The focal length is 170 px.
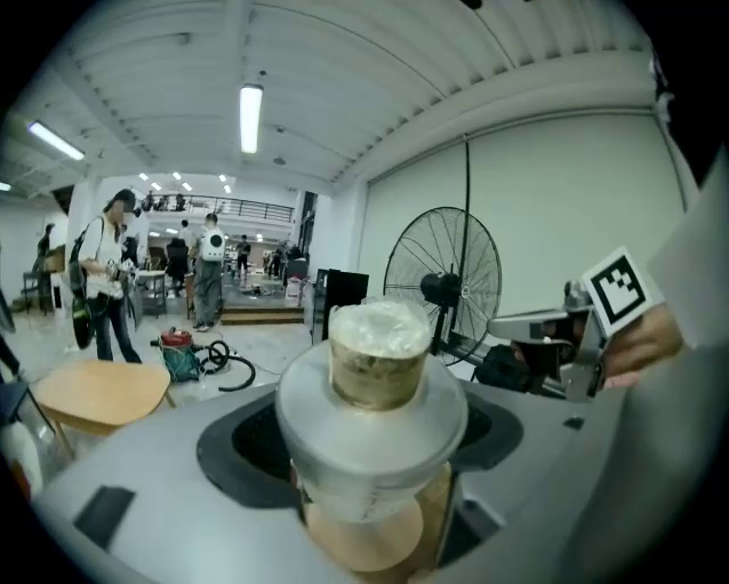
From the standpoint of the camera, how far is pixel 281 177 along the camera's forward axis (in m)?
2.931

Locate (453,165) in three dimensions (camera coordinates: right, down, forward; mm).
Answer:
(911, -1310, 1440)

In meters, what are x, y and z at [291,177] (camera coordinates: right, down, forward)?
(-1.472, -2.339, 3.010)

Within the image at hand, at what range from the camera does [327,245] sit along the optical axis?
364.5 cm

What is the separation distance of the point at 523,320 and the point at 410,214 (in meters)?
2.088

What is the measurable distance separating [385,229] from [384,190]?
2.093ft

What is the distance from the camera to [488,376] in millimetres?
1001

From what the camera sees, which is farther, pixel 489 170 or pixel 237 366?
pixel 237 366

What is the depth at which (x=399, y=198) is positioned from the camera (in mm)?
2116

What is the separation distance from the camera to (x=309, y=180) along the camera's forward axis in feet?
10.385

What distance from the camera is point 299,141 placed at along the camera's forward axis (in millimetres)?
2017

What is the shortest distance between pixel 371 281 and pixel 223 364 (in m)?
2.151

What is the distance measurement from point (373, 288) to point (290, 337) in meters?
1.460

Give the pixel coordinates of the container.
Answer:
(378, 357)

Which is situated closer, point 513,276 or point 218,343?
point 513,276

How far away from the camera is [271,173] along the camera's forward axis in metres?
2.803

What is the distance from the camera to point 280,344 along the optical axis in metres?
2.182

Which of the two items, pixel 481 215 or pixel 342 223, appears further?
pixel 342 223
